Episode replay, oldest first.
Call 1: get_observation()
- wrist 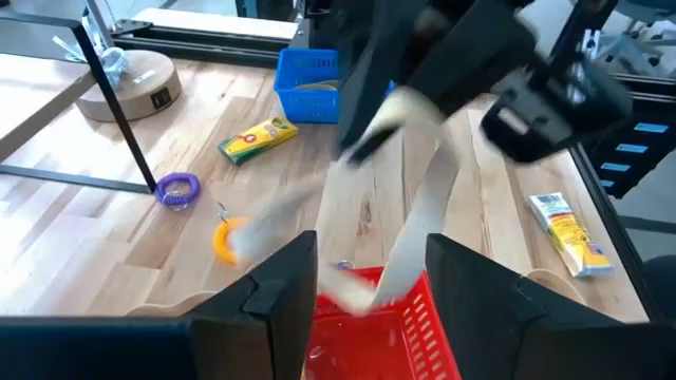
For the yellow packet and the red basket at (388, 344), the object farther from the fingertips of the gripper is the yellow packet.
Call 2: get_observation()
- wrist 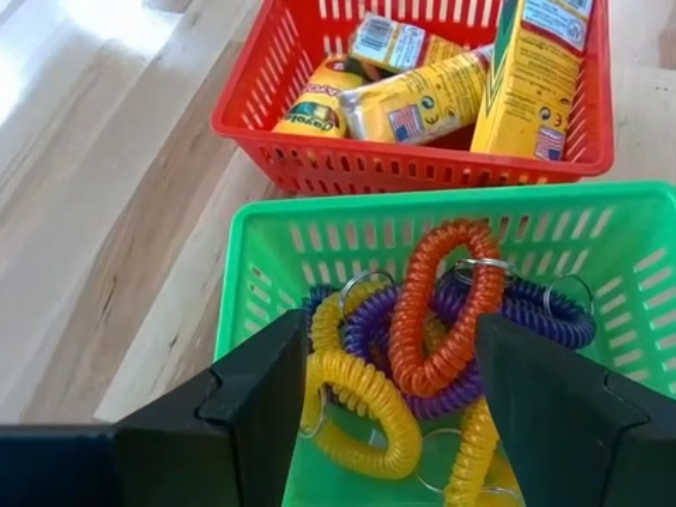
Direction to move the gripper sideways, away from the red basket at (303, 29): right.
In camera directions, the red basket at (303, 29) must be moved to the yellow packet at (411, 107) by 2.0 inches to the right, 2.4 inches down and 2.1 inches back.
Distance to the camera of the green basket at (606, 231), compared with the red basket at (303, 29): closer.
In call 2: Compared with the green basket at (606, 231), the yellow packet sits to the left in the photo.
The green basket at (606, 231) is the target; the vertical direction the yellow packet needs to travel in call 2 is down.
